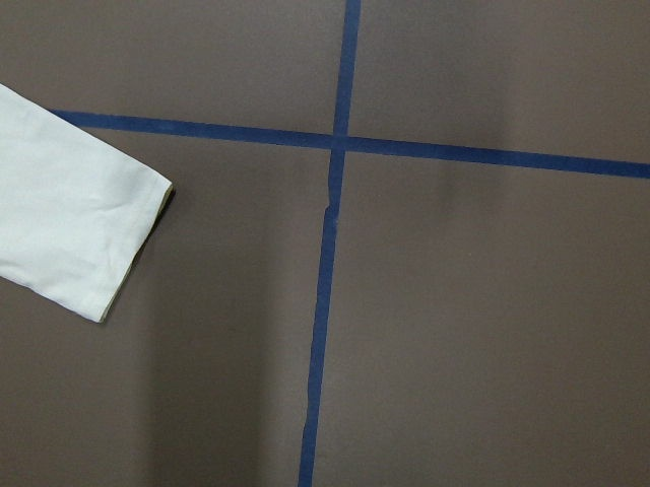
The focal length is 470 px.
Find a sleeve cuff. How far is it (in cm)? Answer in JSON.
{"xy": [71, 232], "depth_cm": 33.3}
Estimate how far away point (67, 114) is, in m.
0.33
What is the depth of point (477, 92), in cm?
31.7
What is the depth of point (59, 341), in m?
0.34
